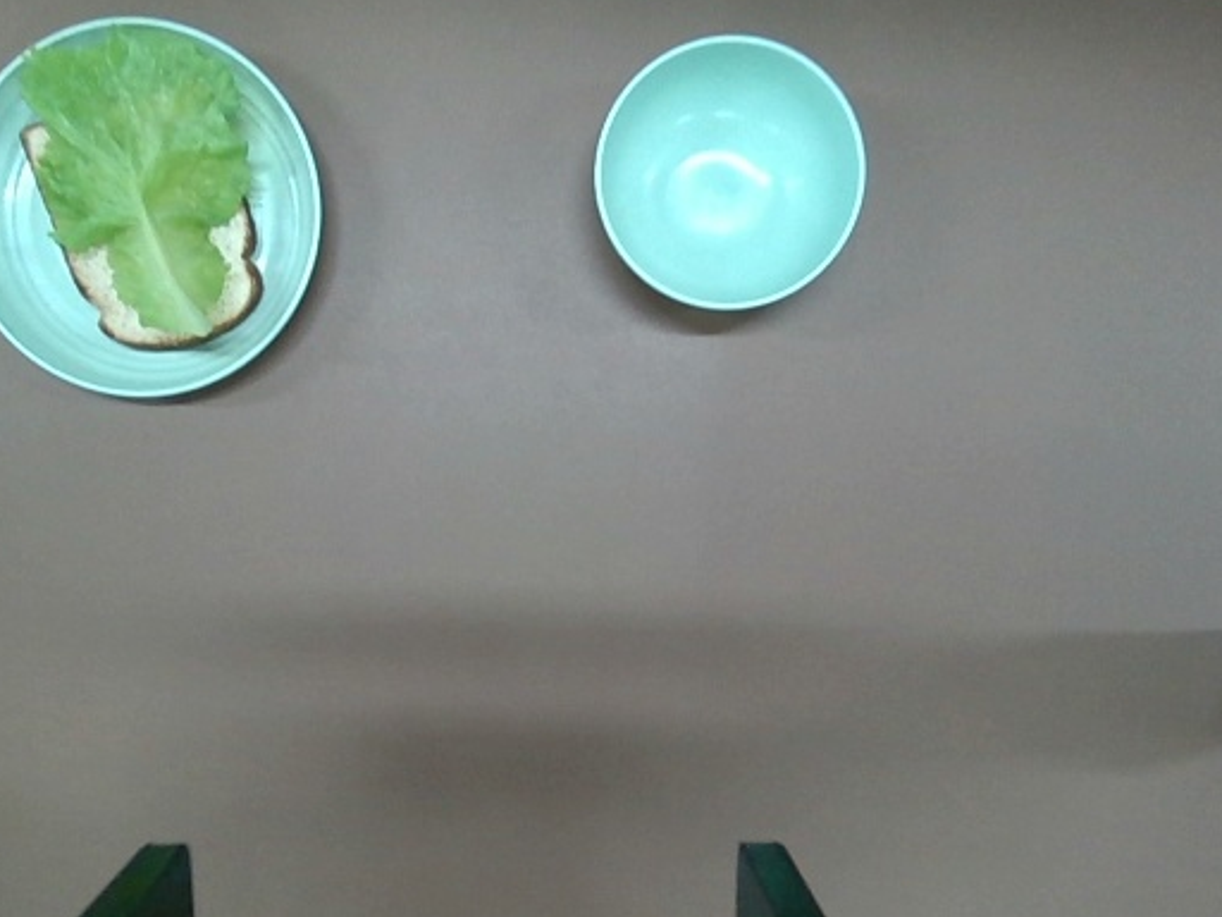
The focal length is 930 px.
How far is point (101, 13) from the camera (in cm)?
50.7
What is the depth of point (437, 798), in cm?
54.5
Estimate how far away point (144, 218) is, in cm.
47.8
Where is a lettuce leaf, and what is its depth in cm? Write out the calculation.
Location: (144, 170)
Endpoints: (45, 201), (248, 166)
Apparent size = sqrt((248 - 45)^2 + (201 - 166)^2) = 206 px
True size ≈ 11.2 cm
Depth = focal length * true size / apparent size = 930 * 11.2 / 206 = 50.6 cm
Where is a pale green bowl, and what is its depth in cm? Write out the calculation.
Location: (733, 168)
Endpoints: (730, 37), (730, 309)
Apparent size = 309 - 37 = 272 px
True size ≈ 13.5 cm
Depth = focal length * true size / apparent size = 930 * 13.5 / 272 = 46.2 cm
